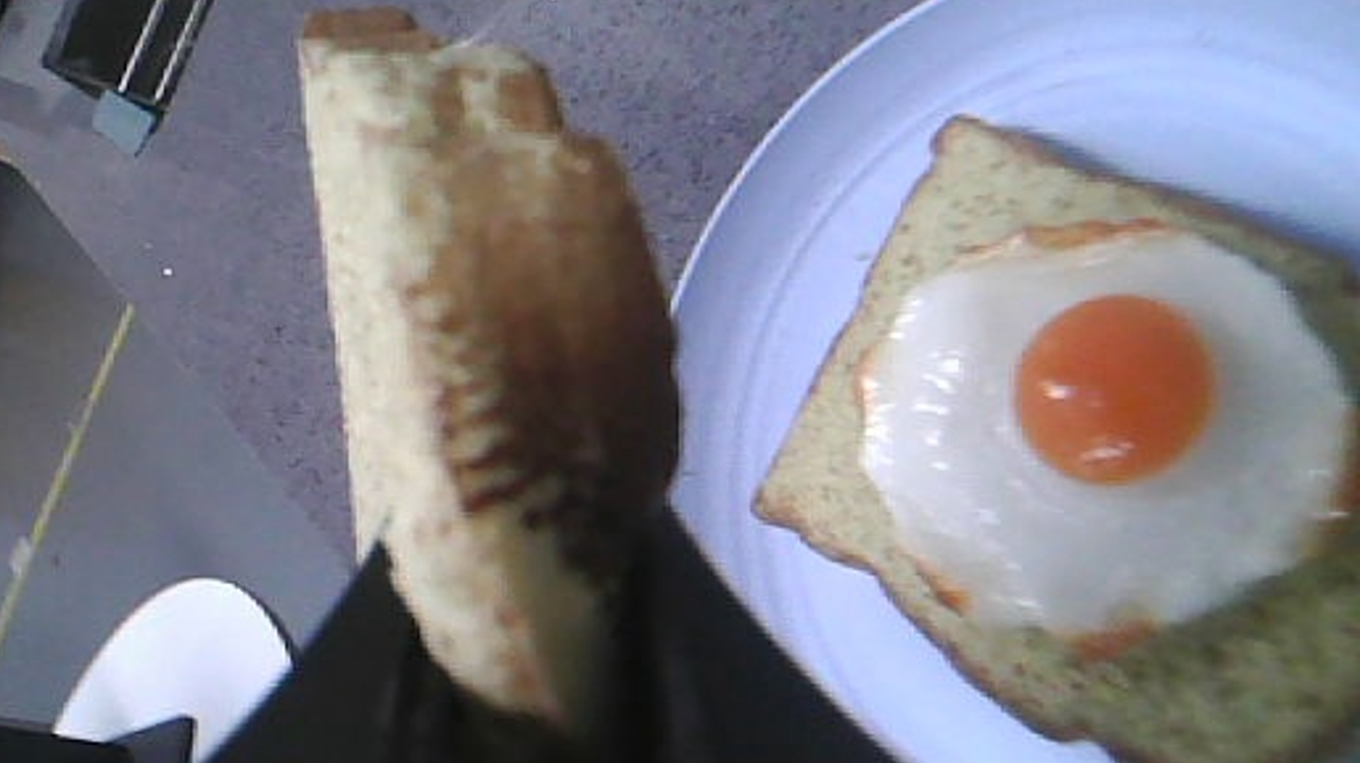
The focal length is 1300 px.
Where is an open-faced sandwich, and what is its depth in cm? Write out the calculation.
Location: (1097, 458)
Edge pixels: (1011, 707), (1253, 220)
Size in the image = sqrt((1253 - 1011)^2 + (707 - 220)^2) = 544 px
Real size ≈ 10.5 cm
Depth = focal length * real size / size in the image = 1300 * 10.5 / 544 = 25.1 cm
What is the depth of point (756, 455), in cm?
35.0
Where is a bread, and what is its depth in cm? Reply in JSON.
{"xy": [487, 392], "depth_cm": 7.7}
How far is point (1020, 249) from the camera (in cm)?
28.0
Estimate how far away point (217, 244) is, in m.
0.741
